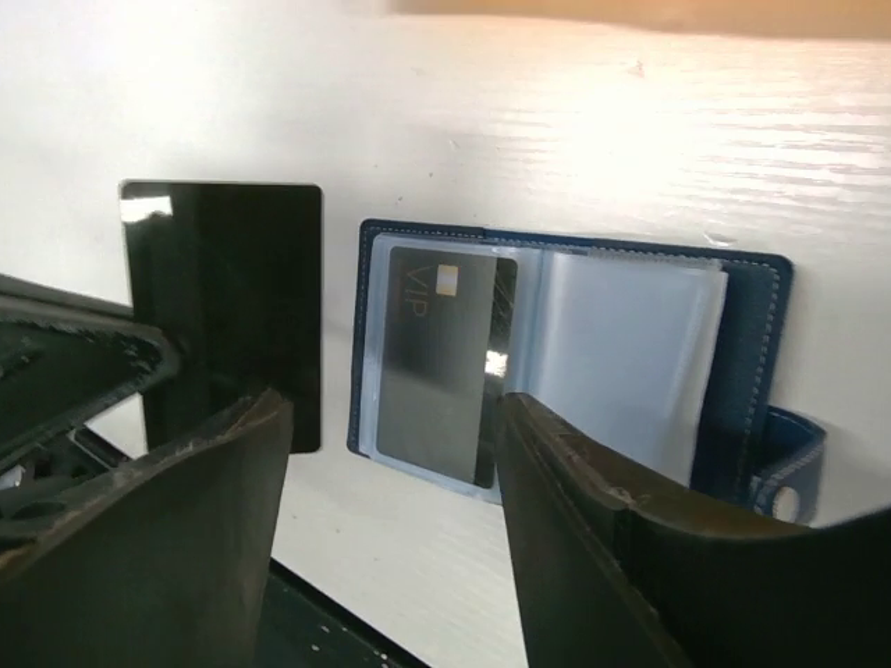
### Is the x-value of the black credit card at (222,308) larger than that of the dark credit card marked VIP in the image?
no

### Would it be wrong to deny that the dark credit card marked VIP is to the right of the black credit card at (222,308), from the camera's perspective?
yes

